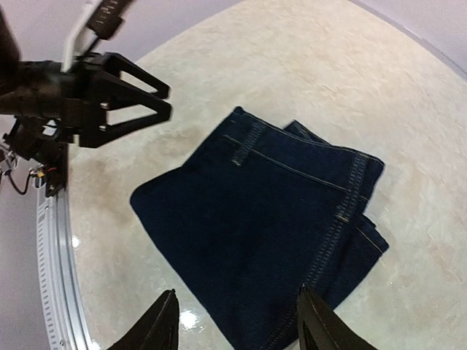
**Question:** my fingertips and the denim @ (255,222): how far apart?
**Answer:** approx. 16.1 centimeters

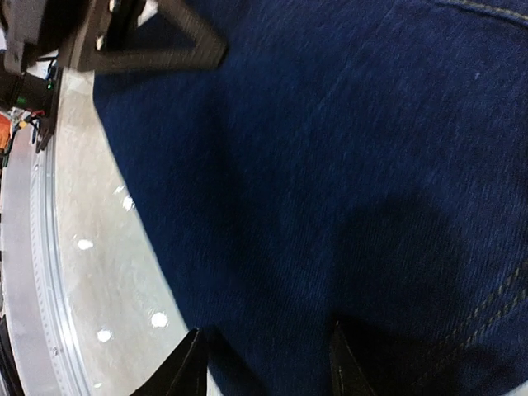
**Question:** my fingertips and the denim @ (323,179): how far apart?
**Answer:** approx. 6.3 centimeters

